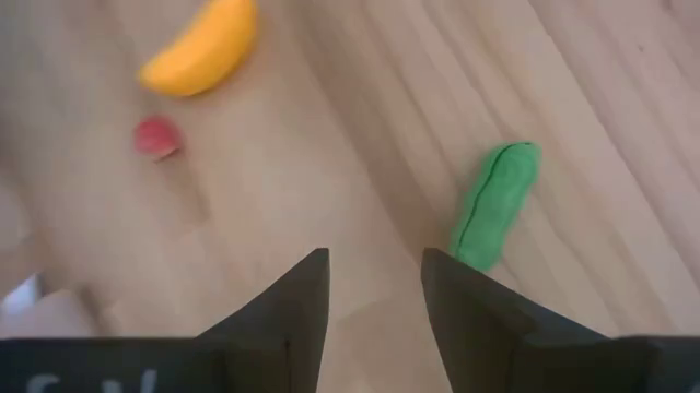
**Turned a quarter turn clockwise, would the green pod sit above the banana in the picture?
A. yes
B. no**
B

**Sweeping a vertical line from the image's left edge toward its right, would it reach the banana before the green pod?
A. yes
B. no**
A

**Compared with the green pod, does the banana have more room between it and the photo's top edge?
A. no
B. yes**
A

**Picture a shutter sliding up over the image from the bottom. Which gets covered first: the banana or the green pod?
A. the green pod
B. the banana**
A

